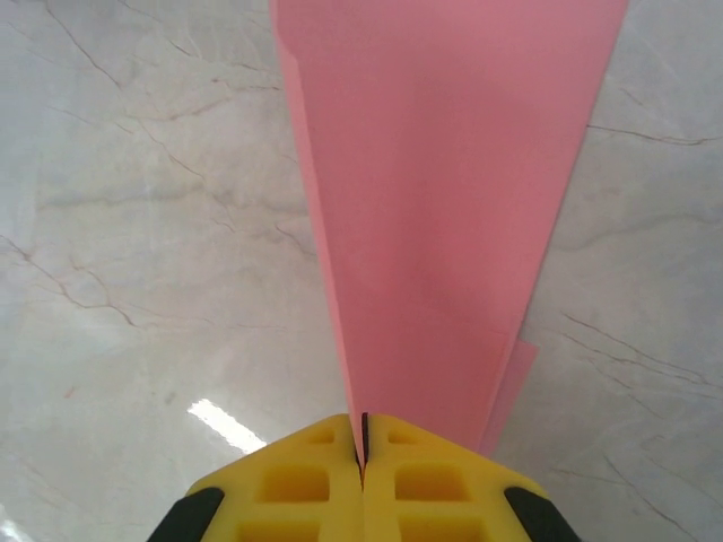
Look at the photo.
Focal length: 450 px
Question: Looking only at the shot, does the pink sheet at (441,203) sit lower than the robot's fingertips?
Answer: No.

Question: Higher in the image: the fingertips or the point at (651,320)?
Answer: In the image, the point at (651,320) appears higher than the fingertips.

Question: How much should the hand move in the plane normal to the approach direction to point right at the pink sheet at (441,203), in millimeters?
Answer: Move the gripper 21 mm right and 37 mm up.

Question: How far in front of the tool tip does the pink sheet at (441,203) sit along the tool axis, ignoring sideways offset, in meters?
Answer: I'd say 0.046 m.

